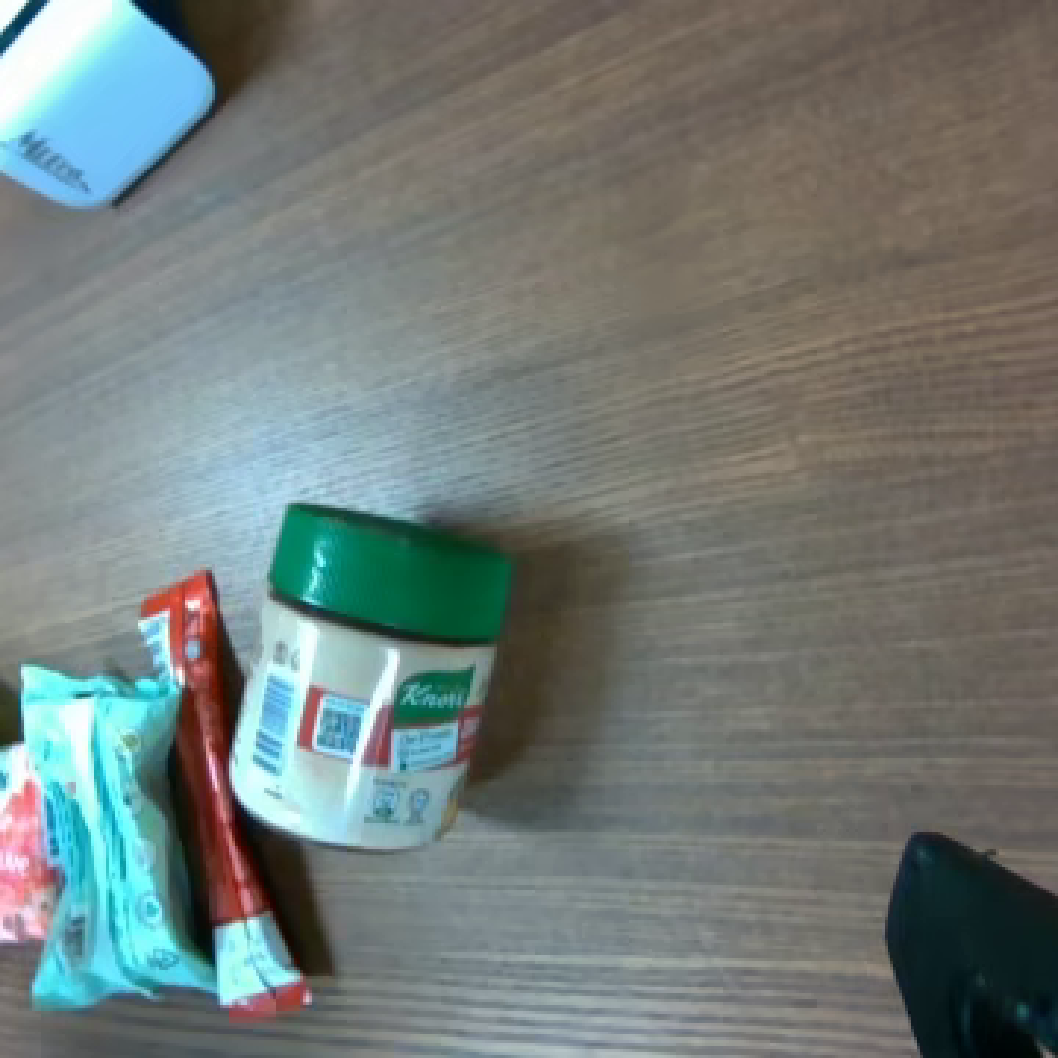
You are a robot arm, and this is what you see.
> Looking at the round green lid at <392, 574>, how wide is it in centimetres? No need to be exact. Format: JSON
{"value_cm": 3}
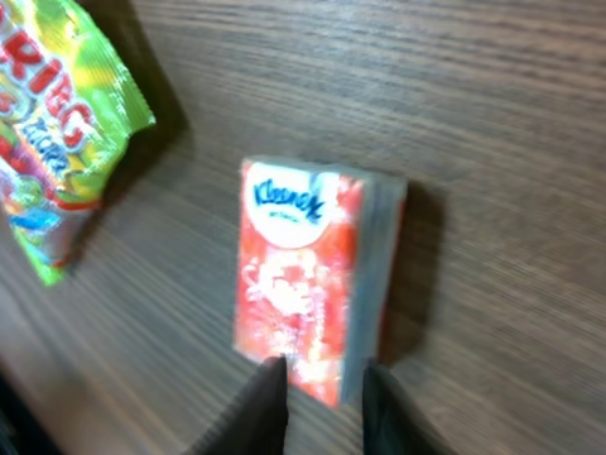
> Looking at the red-and-white packet at <321, 209>, how wide is it in centimetres? No need to be exact. Format: JSON
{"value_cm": 5}
